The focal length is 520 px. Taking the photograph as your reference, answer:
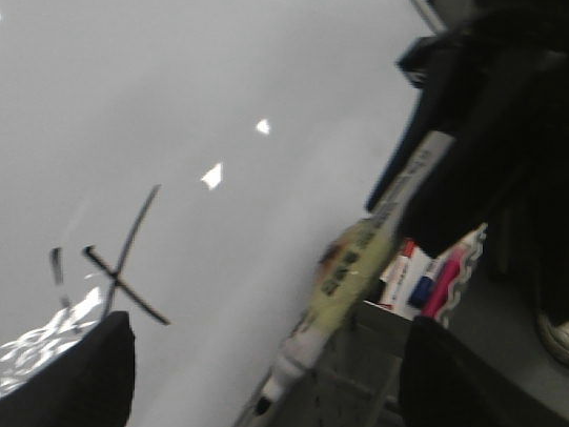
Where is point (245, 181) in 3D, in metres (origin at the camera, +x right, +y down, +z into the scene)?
(-0.023, -0.019, 0.310)

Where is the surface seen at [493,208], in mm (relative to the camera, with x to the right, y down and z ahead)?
(81, -2, 205)

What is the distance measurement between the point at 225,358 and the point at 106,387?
0.190 metres

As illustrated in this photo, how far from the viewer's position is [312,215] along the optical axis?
1.103ft

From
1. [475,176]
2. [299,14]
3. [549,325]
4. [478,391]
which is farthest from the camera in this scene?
[549,325]

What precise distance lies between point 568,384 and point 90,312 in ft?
3.596

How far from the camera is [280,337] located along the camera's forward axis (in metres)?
0.306

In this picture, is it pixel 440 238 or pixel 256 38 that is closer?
pixel 440 238

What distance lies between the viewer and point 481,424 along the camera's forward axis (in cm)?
7.8

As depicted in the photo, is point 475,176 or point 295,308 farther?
point 295,308

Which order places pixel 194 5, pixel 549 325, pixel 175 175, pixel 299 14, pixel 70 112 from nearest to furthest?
pixel 70 112 < pixel 175 175 < pixel 194 5 < pixel 299 14 < pixel 549 325

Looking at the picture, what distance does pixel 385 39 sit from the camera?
42.7cm

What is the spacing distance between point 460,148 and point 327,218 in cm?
15.0

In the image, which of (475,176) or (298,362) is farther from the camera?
(298,362)

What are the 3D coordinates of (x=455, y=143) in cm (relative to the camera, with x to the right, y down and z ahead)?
(6.7, -2.7, 20.4)

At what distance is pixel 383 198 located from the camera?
22.8cm

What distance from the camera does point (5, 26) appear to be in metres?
0.249

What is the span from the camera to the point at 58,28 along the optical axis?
26.4cm

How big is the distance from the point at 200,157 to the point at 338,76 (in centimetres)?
14.2

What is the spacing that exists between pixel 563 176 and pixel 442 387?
131 mm

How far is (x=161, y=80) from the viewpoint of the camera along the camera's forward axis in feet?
0.959

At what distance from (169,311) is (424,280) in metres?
0.335

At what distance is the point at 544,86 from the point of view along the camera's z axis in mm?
188
